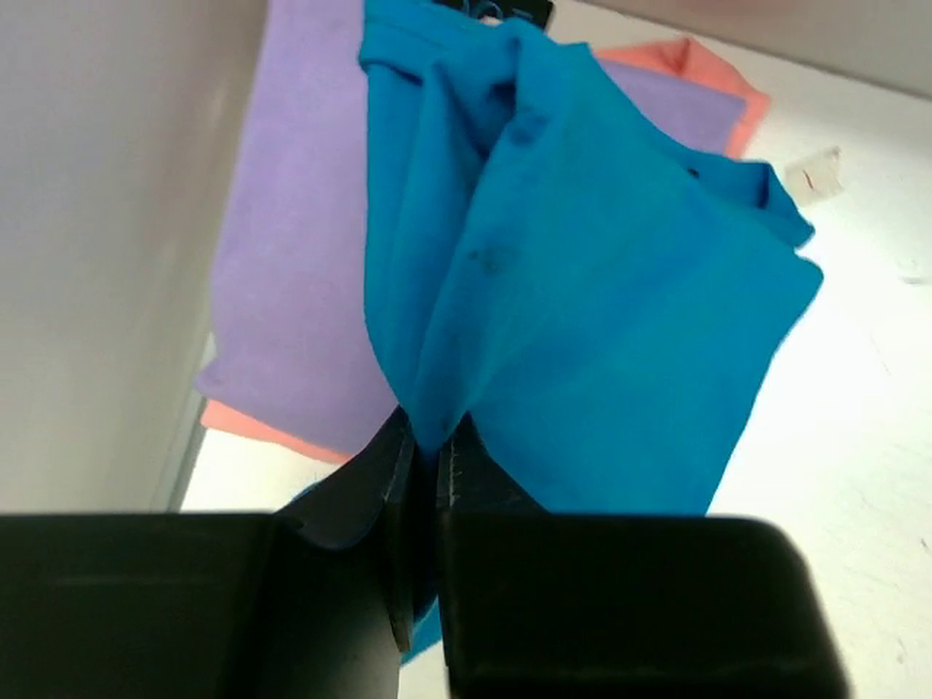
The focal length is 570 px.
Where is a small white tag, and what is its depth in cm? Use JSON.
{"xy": [816, 174], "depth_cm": 28.1}
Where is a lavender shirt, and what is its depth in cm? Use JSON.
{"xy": [293, 262], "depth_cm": 32.0}
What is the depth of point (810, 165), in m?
0.282
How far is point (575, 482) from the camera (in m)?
0.166
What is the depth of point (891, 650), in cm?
28.1
